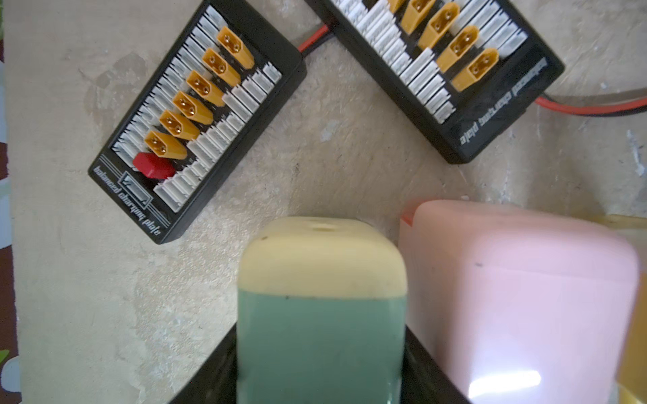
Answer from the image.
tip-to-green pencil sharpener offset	0.0 centimeters to the left / 3.3 centimeters up / 2.0 centimeters back
